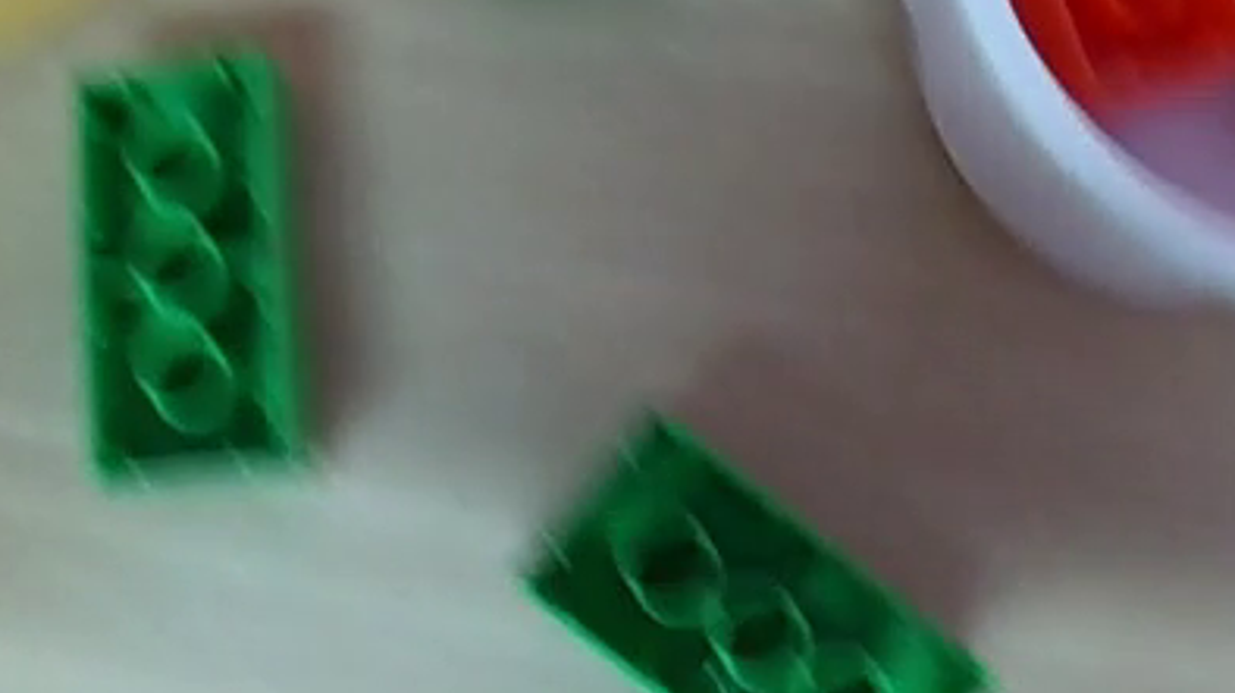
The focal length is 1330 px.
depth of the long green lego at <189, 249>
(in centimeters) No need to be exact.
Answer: I'd say 19 centimeters.
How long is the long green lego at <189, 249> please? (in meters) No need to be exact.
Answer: 0.06 meters.
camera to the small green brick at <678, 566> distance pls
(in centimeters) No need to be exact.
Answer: The depth is 18 centimeters.
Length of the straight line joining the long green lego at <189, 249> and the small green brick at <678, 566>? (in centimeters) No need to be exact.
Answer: approx 8 centimeters
